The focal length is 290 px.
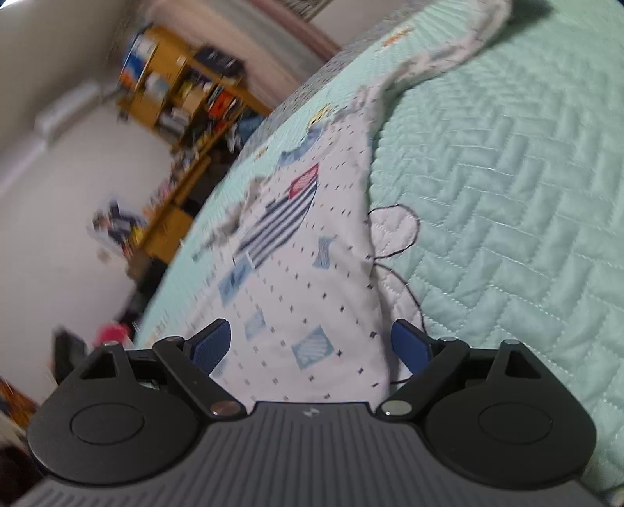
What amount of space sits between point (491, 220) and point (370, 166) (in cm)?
15.6

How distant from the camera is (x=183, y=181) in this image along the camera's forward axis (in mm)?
2039

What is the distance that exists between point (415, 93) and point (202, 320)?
1.445 ft

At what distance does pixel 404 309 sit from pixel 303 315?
8.9cm

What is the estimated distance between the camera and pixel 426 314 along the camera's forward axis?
0.468 feet

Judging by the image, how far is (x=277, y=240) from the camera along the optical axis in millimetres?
348

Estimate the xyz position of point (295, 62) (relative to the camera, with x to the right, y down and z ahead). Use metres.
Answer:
(-0.137, -1.670, 2.138)

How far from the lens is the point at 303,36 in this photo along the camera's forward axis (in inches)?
77.63

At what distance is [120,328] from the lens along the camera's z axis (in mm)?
1606

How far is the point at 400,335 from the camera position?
115 millimetres

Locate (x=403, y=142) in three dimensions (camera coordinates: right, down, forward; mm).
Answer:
(90, -108, 257)

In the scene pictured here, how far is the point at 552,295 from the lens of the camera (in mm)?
93

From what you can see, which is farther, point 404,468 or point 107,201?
point 107,201

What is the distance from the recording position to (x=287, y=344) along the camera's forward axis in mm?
216

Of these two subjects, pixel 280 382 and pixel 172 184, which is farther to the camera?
pixel 172 184

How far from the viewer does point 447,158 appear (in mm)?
195

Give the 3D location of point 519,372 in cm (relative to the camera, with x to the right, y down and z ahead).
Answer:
(6.3, 3.6, 6.6)

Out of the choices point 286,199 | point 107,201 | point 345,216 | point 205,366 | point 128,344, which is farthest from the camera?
point 107,201

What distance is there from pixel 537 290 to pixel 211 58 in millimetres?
2782

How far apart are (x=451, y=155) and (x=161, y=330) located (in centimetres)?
72.5

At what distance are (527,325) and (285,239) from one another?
0.271 metres

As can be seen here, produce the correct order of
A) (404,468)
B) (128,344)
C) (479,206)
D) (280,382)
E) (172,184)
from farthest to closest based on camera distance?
(172,184)
(128,344)
(280,382)
(479,206)
(404,468)

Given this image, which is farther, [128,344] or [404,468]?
[128,344]
